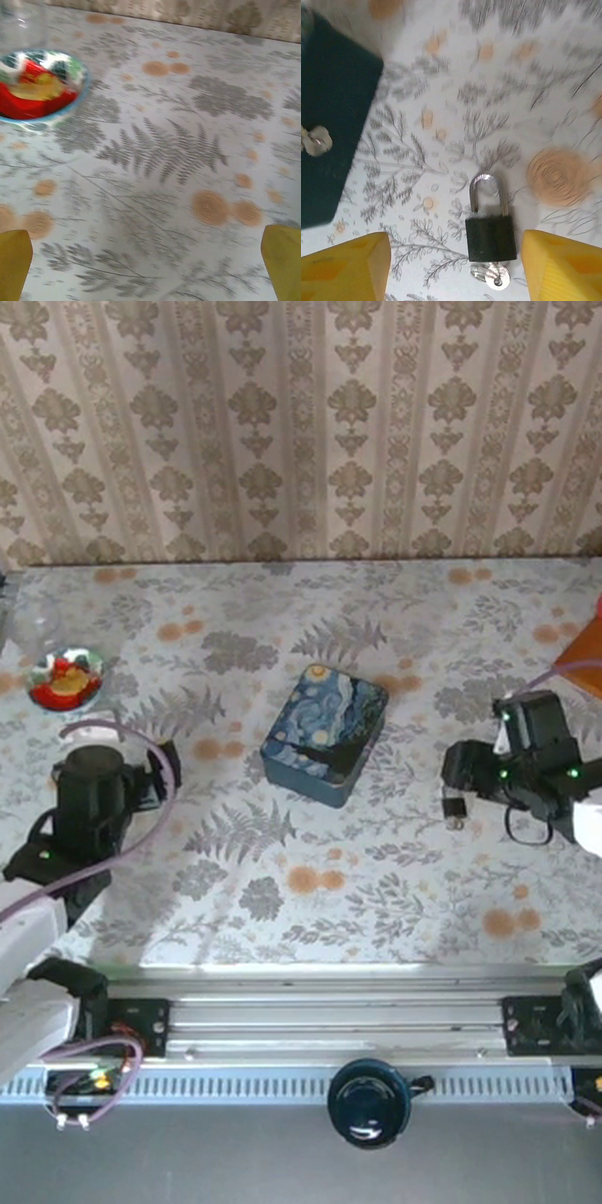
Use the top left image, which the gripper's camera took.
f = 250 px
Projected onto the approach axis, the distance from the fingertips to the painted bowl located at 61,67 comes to 26 cm.
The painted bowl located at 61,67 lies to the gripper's left.
